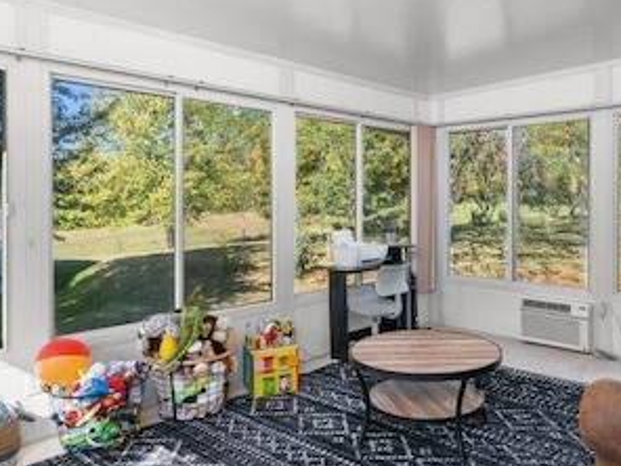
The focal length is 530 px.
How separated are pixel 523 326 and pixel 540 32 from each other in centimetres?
259

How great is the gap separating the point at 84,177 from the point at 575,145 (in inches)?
152

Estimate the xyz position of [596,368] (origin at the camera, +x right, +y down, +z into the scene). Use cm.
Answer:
(227, 107, 391)

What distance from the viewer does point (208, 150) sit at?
4.05 meters

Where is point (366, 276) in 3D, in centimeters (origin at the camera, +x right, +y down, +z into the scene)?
(56, 39, 495)

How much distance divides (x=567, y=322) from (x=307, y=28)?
3.19 m

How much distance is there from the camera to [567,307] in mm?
4341

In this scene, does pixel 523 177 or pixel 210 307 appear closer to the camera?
pixel 210 307

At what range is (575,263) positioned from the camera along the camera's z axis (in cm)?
444

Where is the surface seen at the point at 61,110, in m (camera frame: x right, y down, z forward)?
(-1.45, -0.75, 3.43)

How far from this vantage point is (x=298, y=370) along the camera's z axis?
411 centimetres

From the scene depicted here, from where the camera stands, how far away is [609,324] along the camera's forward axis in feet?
13.6

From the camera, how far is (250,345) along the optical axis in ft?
12.6

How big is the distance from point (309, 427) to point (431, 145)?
10.8 ft

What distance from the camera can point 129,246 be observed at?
3.74 m

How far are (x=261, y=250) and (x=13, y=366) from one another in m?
1.75

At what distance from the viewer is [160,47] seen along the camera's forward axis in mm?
3725

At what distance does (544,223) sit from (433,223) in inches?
46.2

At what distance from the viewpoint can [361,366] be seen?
286 centimetres

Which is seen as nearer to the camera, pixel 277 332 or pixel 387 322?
pixel 277 332

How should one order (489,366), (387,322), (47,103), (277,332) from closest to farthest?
1. (489,366)
2. (47,103)
3. (277,332)
4. (387,322)

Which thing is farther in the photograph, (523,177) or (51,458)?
(523,177)

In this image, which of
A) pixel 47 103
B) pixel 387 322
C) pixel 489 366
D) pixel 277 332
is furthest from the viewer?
pixel 387 322
